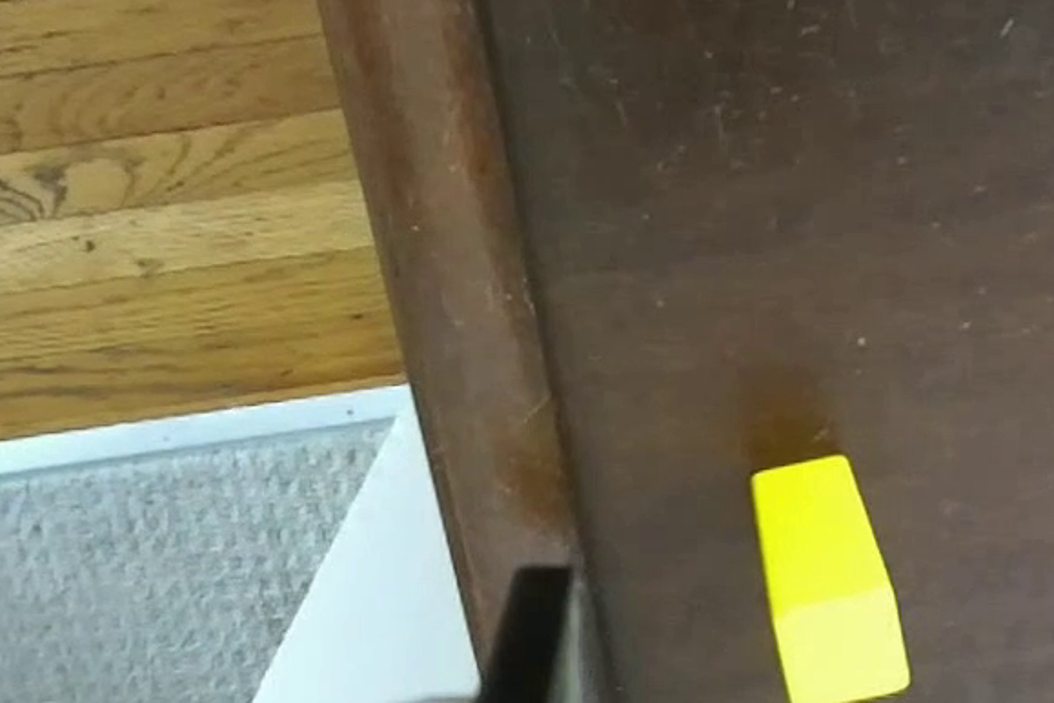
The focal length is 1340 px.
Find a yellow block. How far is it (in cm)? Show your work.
Pixel: (841, 658)
Edges: (769, 594), (885, 570)
Span in the image = sqrt((885 - 769)^2 + (594 - 570)^2) = 118 px
True span ≈ 2.7 cm
Depth = focal length * true span / span in the image = 1340 * 2.7 / 118 = 30.7 cm
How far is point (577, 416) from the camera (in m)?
0.369
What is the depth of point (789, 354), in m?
0.363
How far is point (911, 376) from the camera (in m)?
0.367
